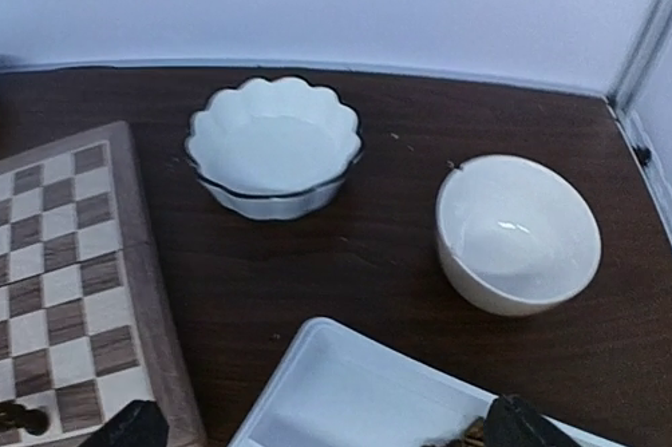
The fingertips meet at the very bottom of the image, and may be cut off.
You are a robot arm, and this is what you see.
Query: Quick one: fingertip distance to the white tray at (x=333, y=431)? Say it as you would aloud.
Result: Eighteen centimetres.
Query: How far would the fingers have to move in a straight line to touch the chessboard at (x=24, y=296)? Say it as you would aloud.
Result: Twenty-eight centimetres.
